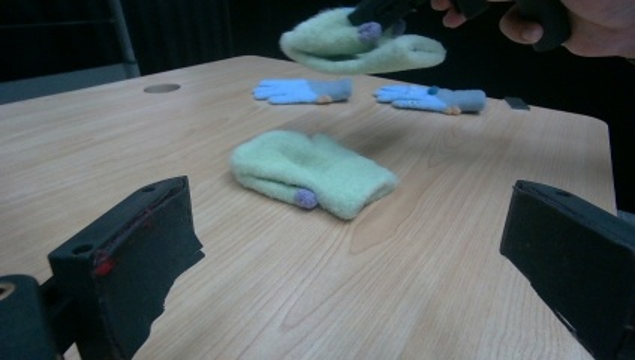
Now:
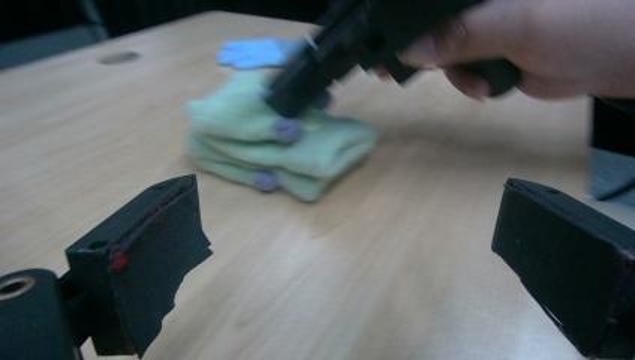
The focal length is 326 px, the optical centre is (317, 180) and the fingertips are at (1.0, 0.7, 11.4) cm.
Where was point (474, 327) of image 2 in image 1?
[520, 347]
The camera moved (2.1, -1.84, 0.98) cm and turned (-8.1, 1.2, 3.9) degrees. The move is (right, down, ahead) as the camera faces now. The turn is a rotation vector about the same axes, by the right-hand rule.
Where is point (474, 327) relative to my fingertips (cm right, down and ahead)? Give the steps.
Same point in image 1: (520, 347)
Lens distortion: small
With the camera's turn undone = (520, 347) rotated by (8.1, -1.2, -3.9) degrees = (508, 278)
Shift in y = 278 − 327 = -49 px
Pixels from centre = 278 − 180 = 98 px
Depth = (focal length × move down − pixels from centre × move ahead) / shift = (326 × (-1.84) − 98 × 0.98) / (-49) = (-599.84 − 96.04) / (-49) = -695.88 / (-49) = 14.2 cm
Right of the camera = (x − centre x) × depth / focal length = (474 − 317) × 14.2 / 326 = 6.8 cm
Down from the camera = (y − centre y) × depth / focal length = (327 − 180) × 14.2 / 326 = 6.4 cm
Offset = (right, down, depth) − fingertips = (6.8, 6.4, 14.2) − (1.0, 0.7, 11.4) = (5.8, 5.7, 2.8) cm
Would the fingertips close on that exact spot? no
